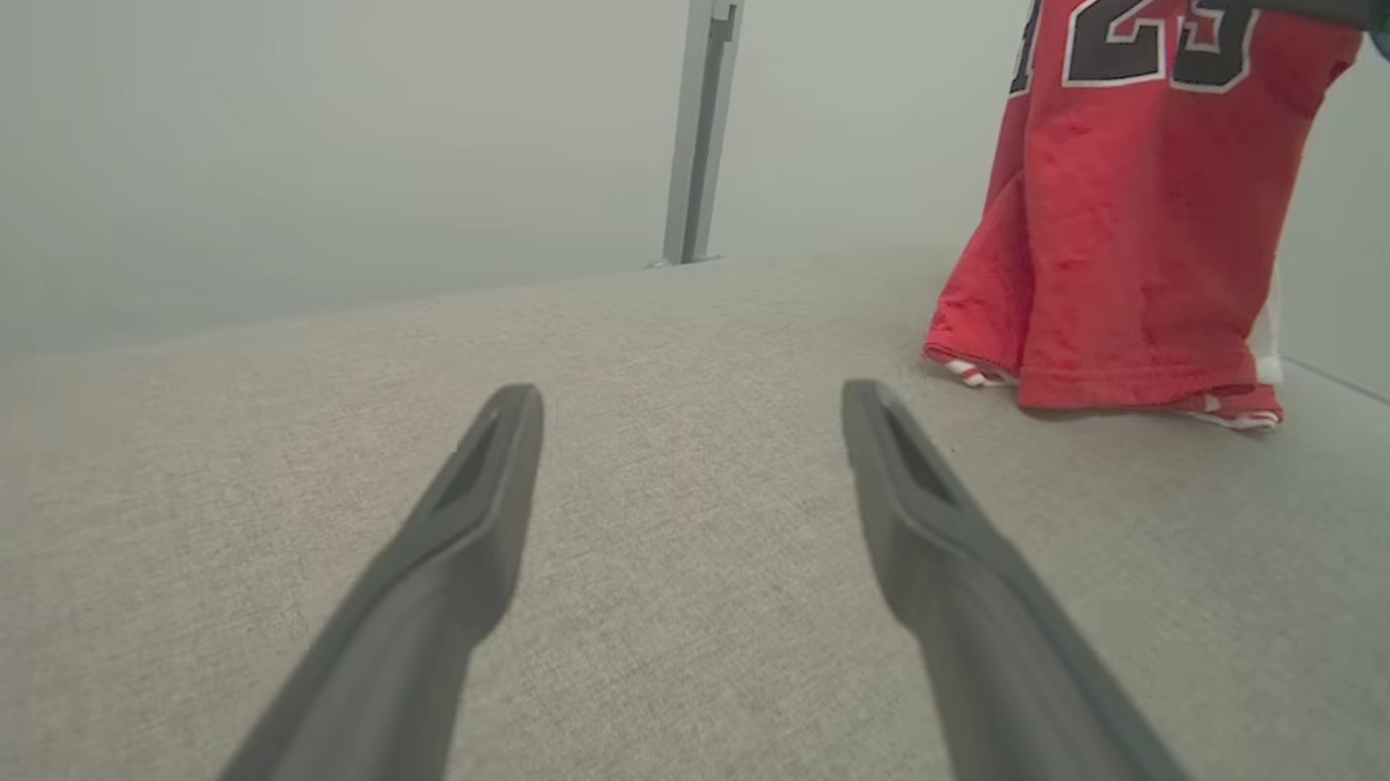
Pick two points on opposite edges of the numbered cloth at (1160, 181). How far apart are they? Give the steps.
True span ≈ 12.5 cm
Edges: (997, 147), (1285, 208)
Apparent span = √((1285 − 997)² + (208 − 147)²) = 294 px
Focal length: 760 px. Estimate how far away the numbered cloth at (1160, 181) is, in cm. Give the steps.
Distance from the camera = focal length × true span ÷ apparent span = 760 × 12.5 ÷ 294 = 32.3 cm
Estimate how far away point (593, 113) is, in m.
0.703
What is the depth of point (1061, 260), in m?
0.331
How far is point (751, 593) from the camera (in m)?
0.211
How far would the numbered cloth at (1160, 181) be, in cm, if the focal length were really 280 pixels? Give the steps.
Distance from the camera = focal length × true span ÷ apparent span = 280 × 12.5 ÷ 294 = 11.9 cm
